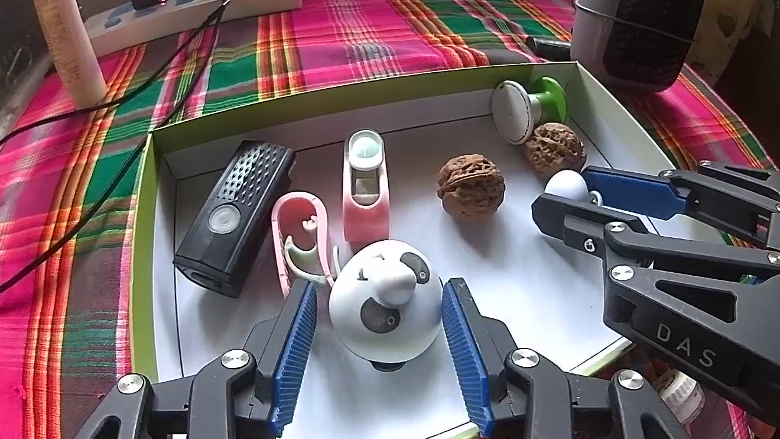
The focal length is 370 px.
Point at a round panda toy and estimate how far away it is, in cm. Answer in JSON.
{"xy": [386, 294], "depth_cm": 10.9}
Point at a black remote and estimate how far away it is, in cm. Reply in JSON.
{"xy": [218, 249], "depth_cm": 12.0}
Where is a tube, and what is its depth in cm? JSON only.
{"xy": [90, 83], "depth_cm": 20.1}
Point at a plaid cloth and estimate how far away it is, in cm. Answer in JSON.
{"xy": [478, 19], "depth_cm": 29.7}
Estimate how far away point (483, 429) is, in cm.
6.5
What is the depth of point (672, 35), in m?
0.190
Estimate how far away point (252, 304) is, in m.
0.130
